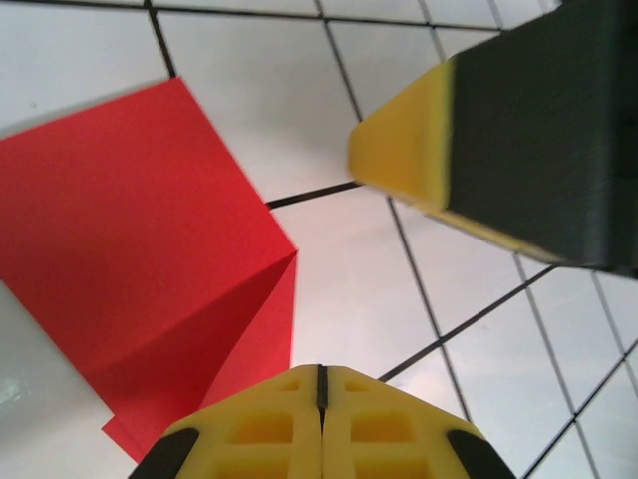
The distance from the camera to the point at x=331, y=140 is 21.4 cm.
Of the pair the point at x=249, y=176 and the point at x=84, y=100, the one farther out is the point at x=249, y=176.
Relative to the camera, the point at x=350, y=420 sits at a depth of 6.8 cm.
The segment joining the point at x=249, y=176 and the point at x=365, y=134 has a length of 7.6 cm.
From where the picture was taken, the point at x=294, y=358 is about 17.7 cm away.
The point at x=487, y=154 appears at a camera distance of 9.1 cm.
Along the camera's viewing axis, the point at x=365, y=134 is 12.4 cm out.
